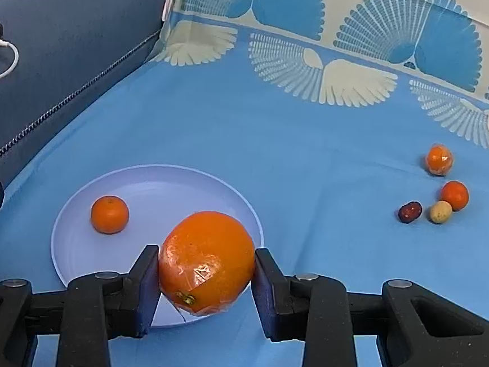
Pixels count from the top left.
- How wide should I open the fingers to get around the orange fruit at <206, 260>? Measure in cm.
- It's about 3.3 cm across.
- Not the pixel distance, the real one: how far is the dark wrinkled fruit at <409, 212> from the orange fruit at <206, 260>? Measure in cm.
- About 38.4 cm.
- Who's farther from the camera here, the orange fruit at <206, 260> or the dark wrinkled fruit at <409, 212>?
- That's the dark wrinkled fruit.
